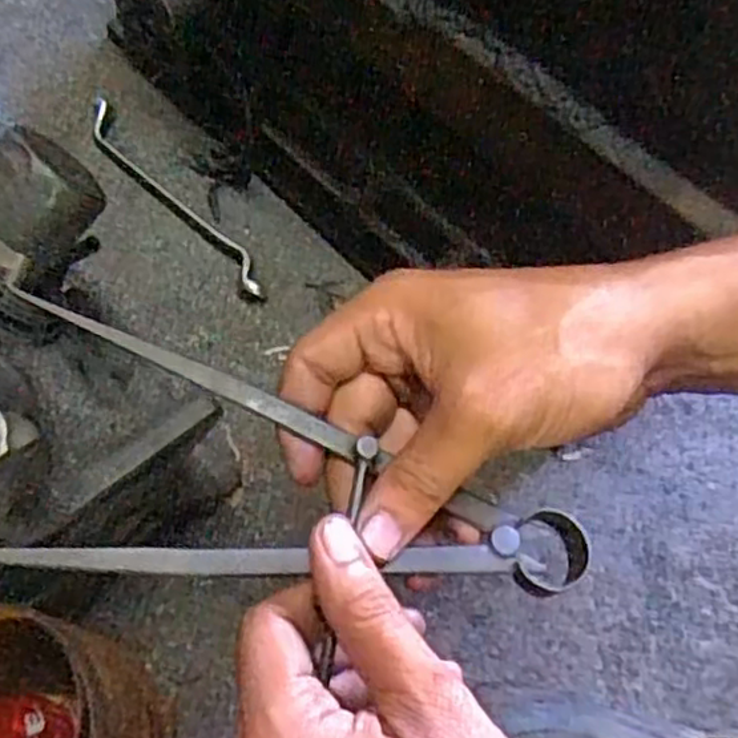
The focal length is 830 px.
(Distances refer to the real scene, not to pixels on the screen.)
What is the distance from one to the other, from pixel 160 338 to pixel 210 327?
0.038 meters

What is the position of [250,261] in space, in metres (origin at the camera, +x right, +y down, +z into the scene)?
(-0.090, -0.083, 0.612)

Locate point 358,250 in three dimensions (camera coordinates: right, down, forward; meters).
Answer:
(-0.010, -0.089, 0.602)

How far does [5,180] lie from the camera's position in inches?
15.50

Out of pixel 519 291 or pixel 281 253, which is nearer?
pixel 519 291

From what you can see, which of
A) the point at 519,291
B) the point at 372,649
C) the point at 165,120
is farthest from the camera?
the point at 165,120

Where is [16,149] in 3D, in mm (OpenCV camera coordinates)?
(-180, -112, 396)

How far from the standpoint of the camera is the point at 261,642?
10.06 inches

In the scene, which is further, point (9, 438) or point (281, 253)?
point (281, 253)

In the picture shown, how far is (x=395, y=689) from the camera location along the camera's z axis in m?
0.241

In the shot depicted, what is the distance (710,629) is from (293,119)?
0.419m

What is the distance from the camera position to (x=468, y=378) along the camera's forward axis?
0.272 meters

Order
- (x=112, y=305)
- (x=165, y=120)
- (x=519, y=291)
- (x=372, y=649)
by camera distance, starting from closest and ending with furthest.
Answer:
(x=372, y=649) < (x=519, y=291) < (x=112, y=305) < (x=165, y=120)

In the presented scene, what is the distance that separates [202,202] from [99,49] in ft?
0.633

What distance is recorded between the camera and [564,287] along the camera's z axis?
280 mm

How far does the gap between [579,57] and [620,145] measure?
1.71 inches

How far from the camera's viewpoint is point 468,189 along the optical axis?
0.475 metres

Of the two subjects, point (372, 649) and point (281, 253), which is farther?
point (281, 253)

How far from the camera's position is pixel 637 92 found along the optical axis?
1.159 feet

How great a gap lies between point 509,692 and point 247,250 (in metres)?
0.337

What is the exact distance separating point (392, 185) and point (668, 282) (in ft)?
0.898

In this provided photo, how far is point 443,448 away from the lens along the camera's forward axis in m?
0.274

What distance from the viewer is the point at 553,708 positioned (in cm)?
48.5
